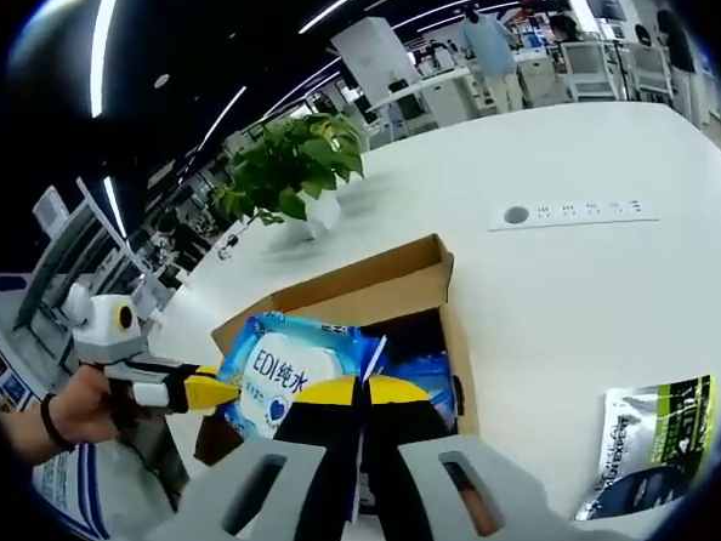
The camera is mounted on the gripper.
* **Distance (pixel (510, 229), pixel (446, 64)) (cm):** 506.9
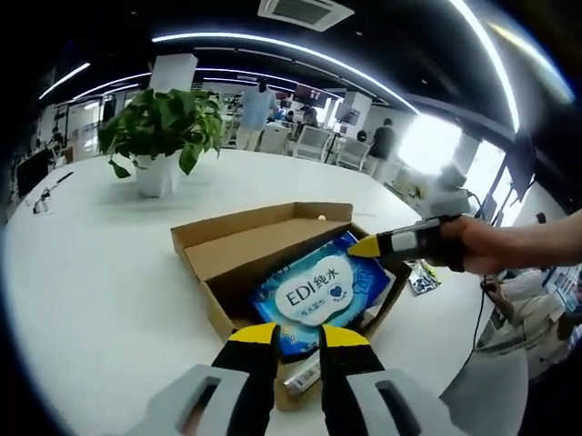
* **Distance (pixel (259, 154), pixel (399, 246)) (cm):** 90.9
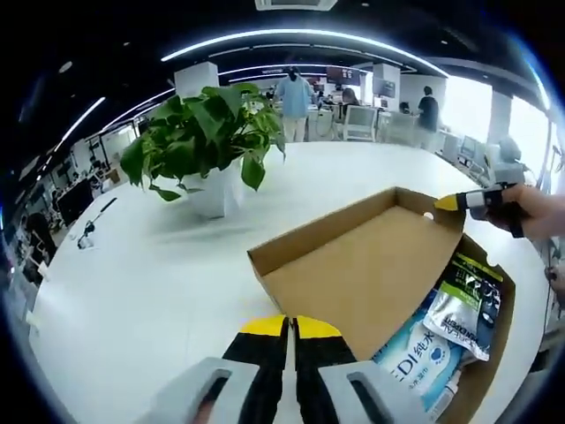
* **Distance (pixel (326, 151), pixel (159, 322)) (cm):** 80.6
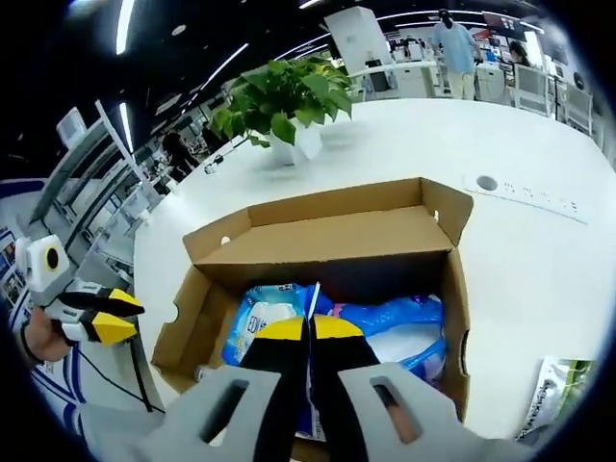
* **Distance (pixel (252, 166), pixel (214, 88)) (cm):** 583.7
